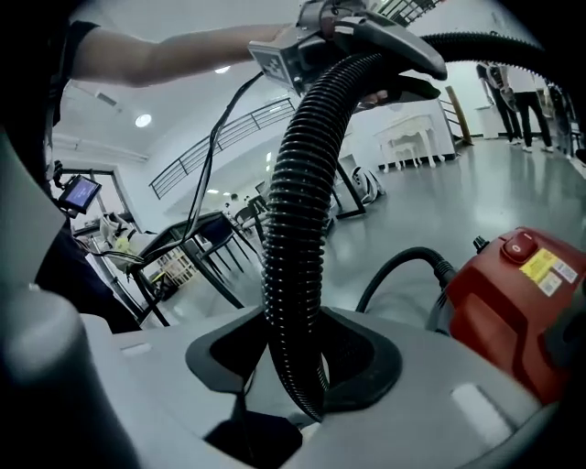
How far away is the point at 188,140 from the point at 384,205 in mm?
5940

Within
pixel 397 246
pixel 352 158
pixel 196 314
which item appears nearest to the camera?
pixel 397 246

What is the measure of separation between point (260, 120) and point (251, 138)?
815 millimetres

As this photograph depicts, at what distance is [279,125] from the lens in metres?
4.011

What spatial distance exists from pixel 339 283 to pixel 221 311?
39.49 inches

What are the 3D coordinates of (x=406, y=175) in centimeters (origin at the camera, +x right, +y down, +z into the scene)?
(169.1, -93.9, 159.8)

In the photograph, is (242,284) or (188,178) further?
(188,178)

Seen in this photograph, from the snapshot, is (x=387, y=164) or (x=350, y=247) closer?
(x=350, y=247)

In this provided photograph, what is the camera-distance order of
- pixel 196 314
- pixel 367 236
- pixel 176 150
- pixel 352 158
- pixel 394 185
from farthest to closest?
pixel 176 150, pixel 352 158, pixel 394 185, pixel 196 314, pixel 367 236

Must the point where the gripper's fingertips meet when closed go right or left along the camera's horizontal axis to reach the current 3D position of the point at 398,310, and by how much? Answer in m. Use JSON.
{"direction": "right", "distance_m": 0.429}

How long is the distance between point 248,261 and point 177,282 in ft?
8.699

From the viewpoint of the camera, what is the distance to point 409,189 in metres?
1.216

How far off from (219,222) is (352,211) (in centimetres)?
161.3

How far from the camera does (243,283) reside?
1310mm

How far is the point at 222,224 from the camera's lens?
1713 millimetres

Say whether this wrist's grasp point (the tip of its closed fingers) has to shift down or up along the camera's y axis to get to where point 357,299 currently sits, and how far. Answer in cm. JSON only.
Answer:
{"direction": "down", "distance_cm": 23.4}

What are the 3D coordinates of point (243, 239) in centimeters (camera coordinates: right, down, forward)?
(-66.7, 0.9, 181.4)

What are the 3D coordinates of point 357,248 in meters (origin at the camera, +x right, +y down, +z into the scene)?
(0.453, 0.068, 0.912)

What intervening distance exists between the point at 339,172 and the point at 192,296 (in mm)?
2520

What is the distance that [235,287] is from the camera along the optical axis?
52.25 inches

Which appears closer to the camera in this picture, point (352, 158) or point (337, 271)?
point (337, 271)

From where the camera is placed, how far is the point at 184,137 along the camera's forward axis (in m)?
3.465

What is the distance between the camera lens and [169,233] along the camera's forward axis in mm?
632

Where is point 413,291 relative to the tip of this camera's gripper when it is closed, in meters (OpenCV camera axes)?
(0.517, 0.170, 0.347)

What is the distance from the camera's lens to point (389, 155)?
2.096m

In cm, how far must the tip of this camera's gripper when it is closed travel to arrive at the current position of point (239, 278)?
152.7

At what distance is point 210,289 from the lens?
164.6cm
